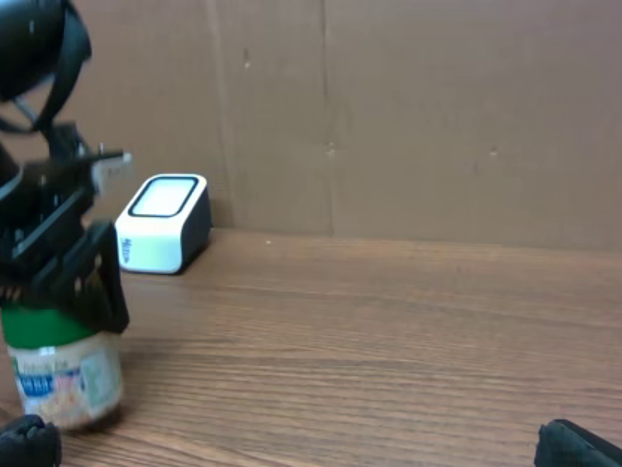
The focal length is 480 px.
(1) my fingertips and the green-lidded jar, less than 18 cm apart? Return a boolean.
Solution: False
